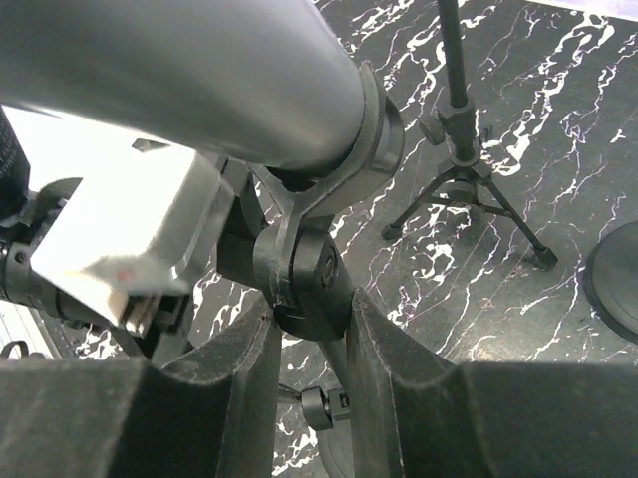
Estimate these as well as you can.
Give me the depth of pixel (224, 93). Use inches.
2.5
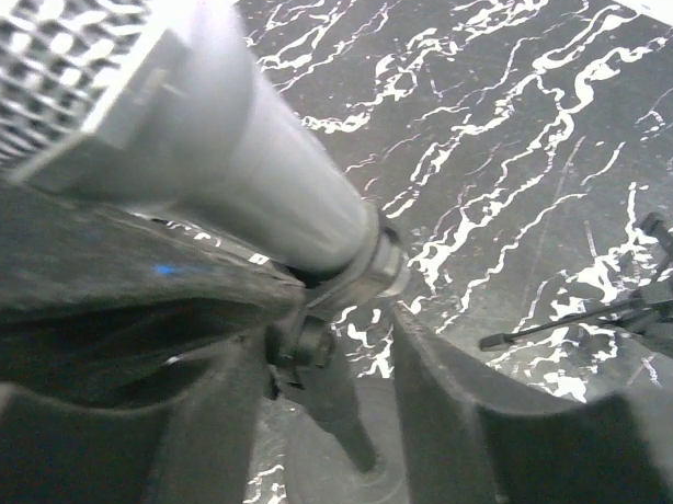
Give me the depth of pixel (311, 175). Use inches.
3.5
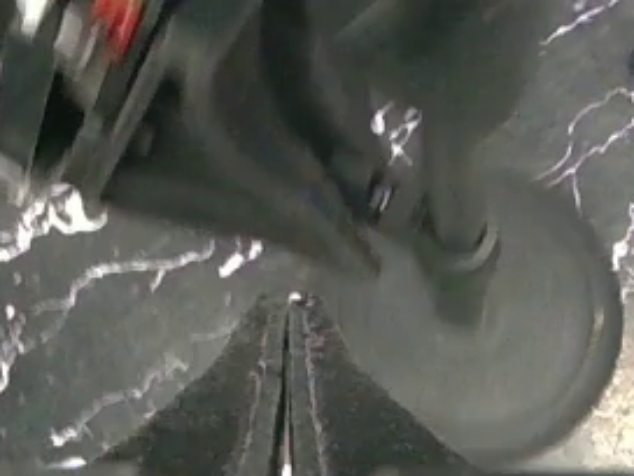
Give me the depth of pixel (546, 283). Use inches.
14.0
